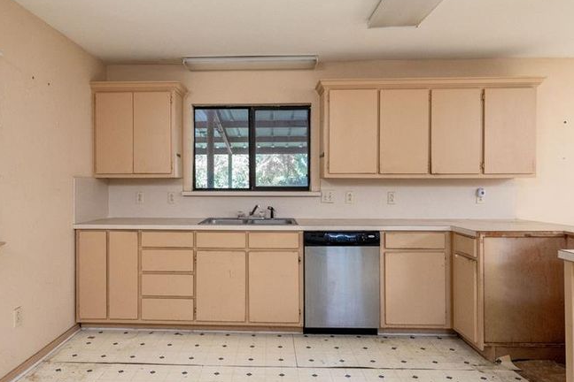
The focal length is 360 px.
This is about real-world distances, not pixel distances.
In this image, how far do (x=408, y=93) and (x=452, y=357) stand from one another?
2.14 metres

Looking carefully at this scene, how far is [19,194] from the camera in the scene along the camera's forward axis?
85.5 inches

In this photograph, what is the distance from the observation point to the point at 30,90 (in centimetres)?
226

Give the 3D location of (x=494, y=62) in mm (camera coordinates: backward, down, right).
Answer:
(-3568, -1233, 1953)

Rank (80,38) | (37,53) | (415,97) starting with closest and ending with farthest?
(37,53) → (80,38) → (415,97)

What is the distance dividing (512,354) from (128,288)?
2.96m

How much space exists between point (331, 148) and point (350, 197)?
59 centimetres

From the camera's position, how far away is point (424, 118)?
3258 millimetres

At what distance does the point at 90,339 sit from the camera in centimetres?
276

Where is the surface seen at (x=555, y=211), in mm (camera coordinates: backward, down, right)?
(-3640, 189, 2515)

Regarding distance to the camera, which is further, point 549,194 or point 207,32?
point 549,194

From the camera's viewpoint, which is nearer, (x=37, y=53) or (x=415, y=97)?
(x=37, y=53)

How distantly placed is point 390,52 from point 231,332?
284 cm

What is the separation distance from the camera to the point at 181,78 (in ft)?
11.3

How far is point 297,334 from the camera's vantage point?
3.04 m

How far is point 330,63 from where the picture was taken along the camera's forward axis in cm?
350

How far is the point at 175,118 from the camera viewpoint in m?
3.23

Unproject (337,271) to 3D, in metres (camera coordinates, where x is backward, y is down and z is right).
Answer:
(-3.00, 0.65, 0.40)

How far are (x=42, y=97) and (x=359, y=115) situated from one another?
2.53 metres

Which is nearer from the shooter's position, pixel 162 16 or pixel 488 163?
pixel 162 16

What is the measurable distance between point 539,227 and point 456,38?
5.29 feet

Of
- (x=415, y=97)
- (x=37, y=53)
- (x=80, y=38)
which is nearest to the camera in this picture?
(x=37, y=53)

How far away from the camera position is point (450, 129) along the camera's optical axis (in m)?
3.27
